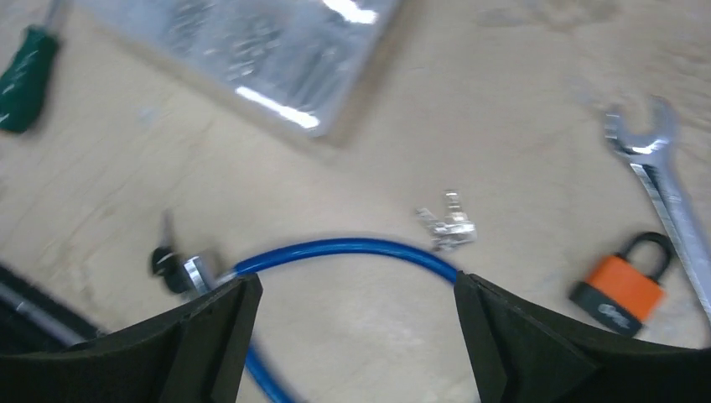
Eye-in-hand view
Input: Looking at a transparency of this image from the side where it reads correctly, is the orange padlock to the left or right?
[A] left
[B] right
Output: B
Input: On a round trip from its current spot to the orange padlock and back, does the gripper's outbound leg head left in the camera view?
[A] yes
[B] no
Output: B
